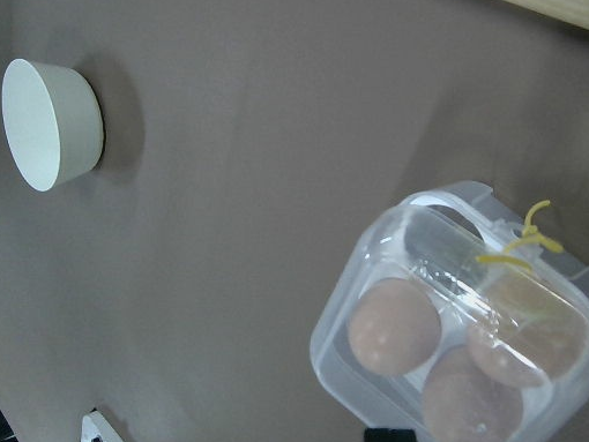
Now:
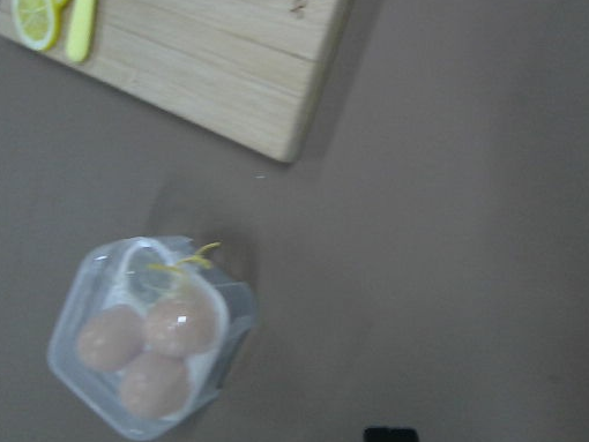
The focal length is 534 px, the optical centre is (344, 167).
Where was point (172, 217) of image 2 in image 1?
[459, 153]
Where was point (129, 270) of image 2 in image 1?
[407, 233]
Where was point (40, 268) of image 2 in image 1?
[258, 200]
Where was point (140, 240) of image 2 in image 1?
[433, 197]
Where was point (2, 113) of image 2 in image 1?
[188, 0]
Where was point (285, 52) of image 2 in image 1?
out of view
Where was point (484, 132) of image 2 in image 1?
out of view
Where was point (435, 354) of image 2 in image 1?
out of view
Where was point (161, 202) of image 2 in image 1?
[438, 130]
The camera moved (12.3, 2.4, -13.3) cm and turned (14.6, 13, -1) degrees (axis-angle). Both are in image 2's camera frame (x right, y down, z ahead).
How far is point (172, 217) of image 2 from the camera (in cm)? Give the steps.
In image 1: (459, 153)
Lens distortion: small
Without the rotation = (459, 153) rotated by (-14.6, -13, 1) degrees = (336, 292)
Disparity in x = 336 − 172 = 164 px
Pixels from centre = 336 − 344 = -8 px
Depth = (focal length × move right − pixels from centre × move ahead) / disparity = (534 × 12.3 − (-8) × (-13.3)) / 164 = (6568.2 − 106.4) / 164 = 6461.8 / 164 = 39.4 cm
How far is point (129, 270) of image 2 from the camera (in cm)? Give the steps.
In image 1: (407, 233)
Lens distortion: small
Without the rotation = (407, 233) rotated by (-14.6, -13, 1) degrees = (282, 379)
Disparity in x = 282 − 129 = 153 px
Pixels from centre = 282 − 344 = -62 px
Depth = (focal length × move right − pixels from centre × move ahead) / disparity = (534 × 12.3 − (-62) × (-13.3)) / 153 = (6568.2 − 824.6) / 153 = 5743.6 / 153 = 37.5 cm
